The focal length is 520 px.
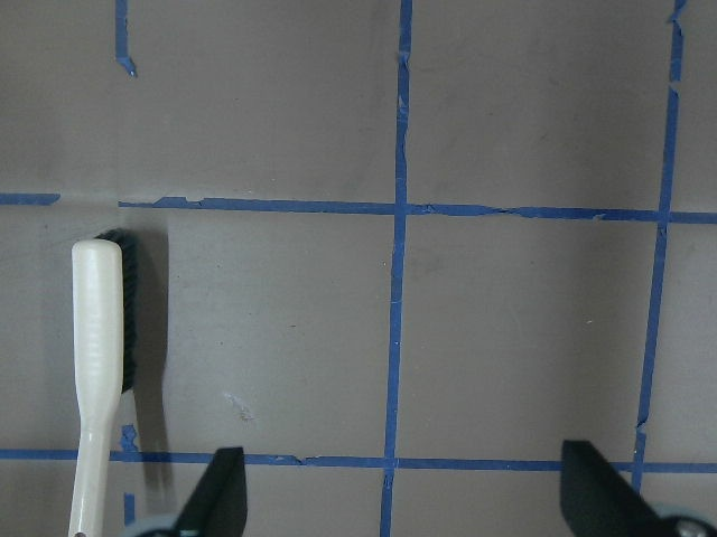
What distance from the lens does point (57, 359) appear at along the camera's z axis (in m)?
0.48

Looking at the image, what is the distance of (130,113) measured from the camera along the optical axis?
45.1cm

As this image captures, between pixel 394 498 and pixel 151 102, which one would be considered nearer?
pixel 151 102

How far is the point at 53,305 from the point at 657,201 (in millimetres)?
553

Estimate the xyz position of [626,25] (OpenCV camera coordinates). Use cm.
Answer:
(23.0, -21.1, 44.8)

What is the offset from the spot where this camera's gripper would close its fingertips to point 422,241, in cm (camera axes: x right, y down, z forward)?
(4.4, -8.2, 30.9)

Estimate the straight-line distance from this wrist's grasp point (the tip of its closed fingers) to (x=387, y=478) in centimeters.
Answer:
36.6

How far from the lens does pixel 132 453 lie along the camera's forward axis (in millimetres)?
489

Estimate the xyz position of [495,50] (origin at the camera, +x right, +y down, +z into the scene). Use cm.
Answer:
(11.6, -18.8, 44.9)

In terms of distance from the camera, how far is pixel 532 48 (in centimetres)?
45.0

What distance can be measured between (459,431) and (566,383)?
0.359ft

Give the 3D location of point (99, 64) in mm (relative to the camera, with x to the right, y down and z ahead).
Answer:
(-224, -176, 445)

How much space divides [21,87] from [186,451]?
1.167ft

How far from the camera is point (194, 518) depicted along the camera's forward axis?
0.11 meters

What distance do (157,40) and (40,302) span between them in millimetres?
255

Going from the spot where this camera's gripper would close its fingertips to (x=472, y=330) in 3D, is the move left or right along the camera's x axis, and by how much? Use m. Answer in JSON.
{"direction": "right", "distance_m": 0.091}

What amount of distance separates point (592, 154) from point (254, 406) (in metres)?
0.38

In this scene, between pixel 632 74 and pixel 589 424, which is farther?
pixel 589 424

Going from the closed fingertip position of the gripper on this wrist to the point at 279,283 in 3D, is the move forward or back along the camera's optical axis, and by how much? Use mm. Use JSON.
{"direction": "forward", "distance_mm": 312}

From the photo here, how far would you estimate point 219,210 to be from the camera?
46.3cm

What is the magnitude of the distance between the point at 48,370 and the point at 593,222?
0.52 meters

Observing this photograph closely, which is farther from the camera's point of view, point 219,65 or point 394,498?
point 394,498

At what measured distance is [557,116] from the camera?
0.46m

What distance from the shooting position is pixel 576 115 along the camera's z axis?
1.501ft

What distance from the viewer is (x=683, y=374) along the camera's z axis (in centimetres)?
48.9
